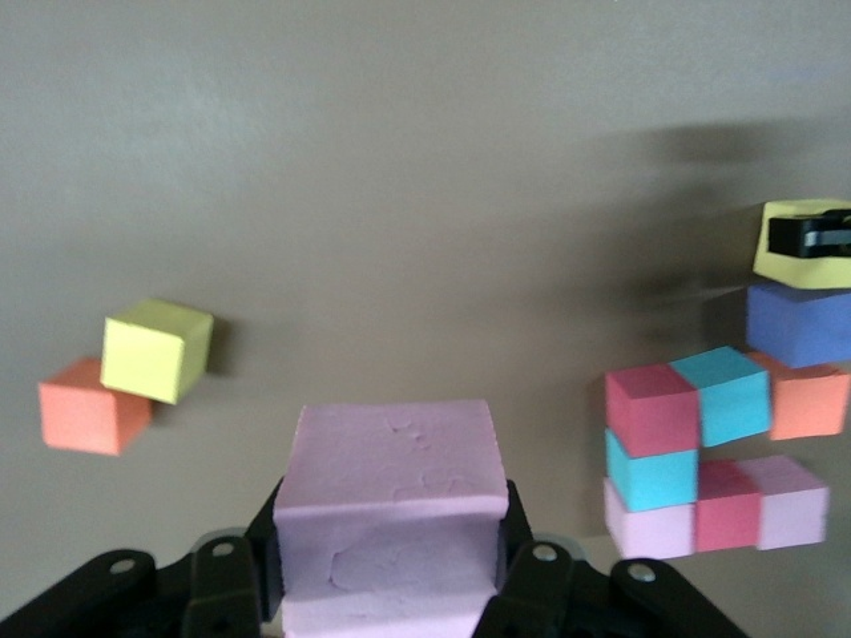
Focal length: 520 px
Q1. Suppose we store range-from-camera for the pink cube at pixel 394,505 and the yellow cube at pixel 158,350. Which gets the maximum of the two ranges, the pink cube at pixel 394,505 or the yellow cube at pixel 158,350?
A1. the yellow cube

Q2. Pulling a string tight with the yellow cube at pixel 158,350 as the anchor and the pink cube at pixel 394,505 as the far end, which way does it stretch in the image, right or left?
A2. right

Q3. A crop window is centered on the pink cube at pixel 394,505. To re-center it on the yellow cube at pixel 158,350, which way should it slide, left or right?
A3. left

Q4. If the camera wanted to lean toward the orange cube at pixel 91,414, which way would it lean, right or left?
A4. left

